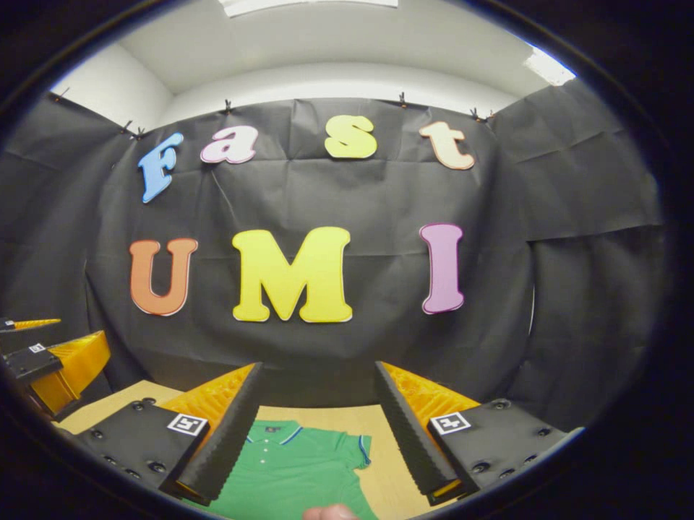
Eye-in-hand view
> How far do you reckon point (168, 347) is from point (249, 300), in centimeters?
Looks like 36.4 cm.
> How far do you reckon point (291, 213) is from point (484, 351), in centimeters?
Looks like 86.3 cm.
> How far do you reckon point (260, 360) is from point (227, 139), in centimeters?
Looks like 92.4 cm.
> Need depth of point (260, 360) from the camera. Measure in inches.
It's roughly 23.2 in from the lens.
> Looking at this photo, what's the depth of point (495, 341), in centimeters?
I'd say 67.7 cm.
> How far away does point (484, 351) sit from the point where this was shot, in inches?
I'd say 26.4 in.
